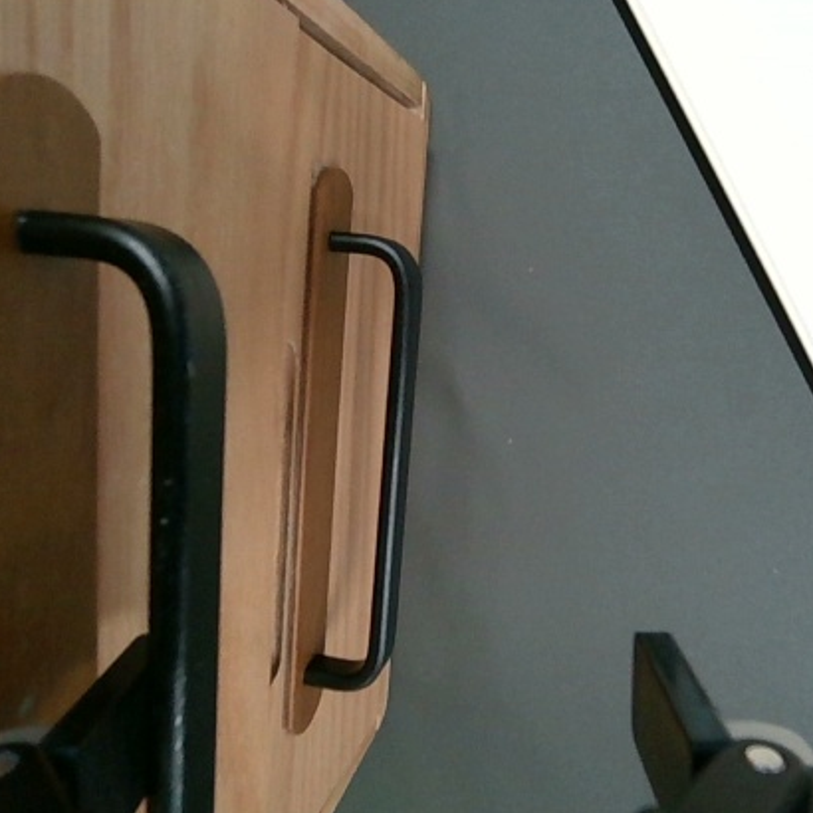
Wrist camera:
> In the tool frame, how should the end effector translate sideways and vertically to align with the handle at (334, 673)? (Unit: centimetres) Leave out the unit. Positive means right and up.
[-3.4, -7.1]
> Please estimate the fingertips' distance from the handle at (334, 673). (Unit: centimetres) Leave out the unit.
14.6
